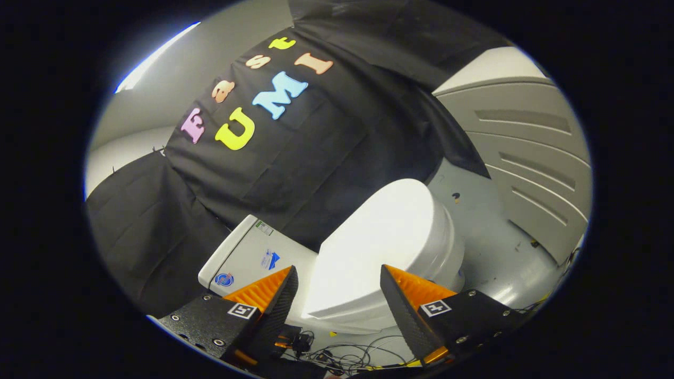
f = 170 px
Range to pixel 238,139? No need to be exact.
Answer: I'd estimate 1082 millimetres.
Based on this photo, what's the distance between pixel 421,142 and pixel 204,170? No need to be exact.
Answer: roughly 1642 millimetres
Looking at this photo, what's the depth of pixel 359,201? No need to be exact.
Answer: Somewhere near 1118 millimetres.
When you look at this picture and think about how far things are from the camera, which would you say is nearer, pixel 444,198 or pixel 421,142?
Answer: Going with pixel 444,198.
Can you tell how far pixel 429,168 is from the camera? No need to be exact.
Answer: Estimated at 1085 millimetres.
